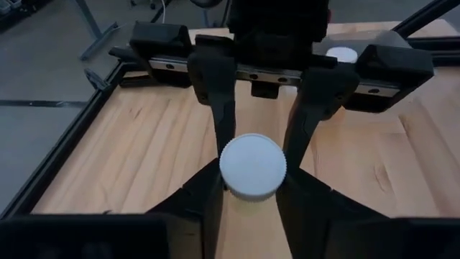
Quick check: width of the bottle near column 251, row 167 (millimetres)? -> 26
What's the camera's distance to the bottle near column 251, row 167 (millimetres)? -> 88
